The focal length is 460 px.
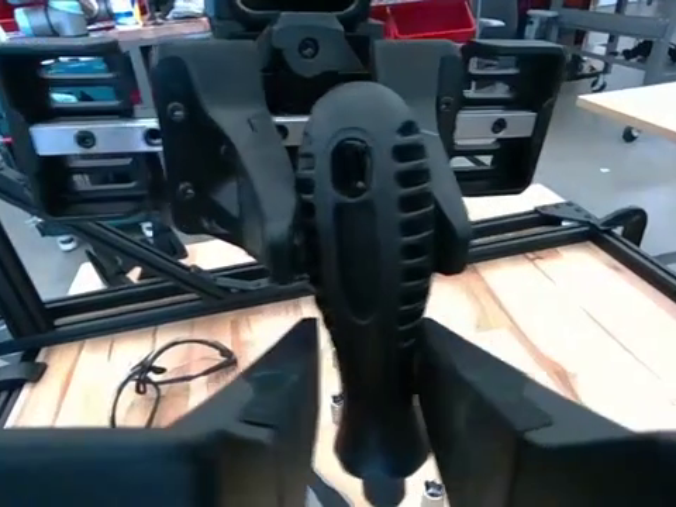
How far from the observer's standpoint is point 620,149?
2979 millimetres

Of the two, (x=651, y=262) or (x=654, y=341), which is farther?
(x=651, y=262)

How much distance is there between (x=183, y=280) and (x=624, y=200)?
100.33 inches

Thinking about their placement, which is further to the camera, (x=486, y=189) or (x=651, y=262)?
(x=651, y=262)

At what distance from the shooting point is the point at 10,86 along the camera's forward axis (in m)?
0.13

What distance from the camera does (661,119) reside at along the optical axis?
1.10 meters

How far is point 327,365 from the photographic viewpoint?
477 mm

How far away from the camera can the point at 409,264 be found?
88 mm

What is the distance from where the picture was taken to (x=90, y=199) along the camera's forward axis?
156 millimetres

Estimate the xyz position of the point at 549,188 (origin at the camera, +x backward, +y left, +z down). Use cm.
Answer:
(-261.9, -120.5, -37.2)

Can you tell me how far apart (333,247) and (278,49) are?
0.09 m

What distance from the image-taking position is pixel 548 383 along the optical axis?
434 millimetres

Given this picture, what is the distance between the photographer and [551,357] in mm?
461

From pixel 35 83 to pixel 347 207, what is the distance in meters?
0.12

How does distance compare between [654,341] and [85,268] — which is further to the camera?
[85,268]

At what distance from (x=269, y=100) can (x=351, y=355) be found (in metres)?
0.09

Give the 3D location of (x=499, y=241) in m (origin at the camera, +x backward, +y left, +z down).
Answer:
(-0.619, -0.217, -0.016)

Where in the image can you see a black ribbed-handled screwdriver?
(372, 254)
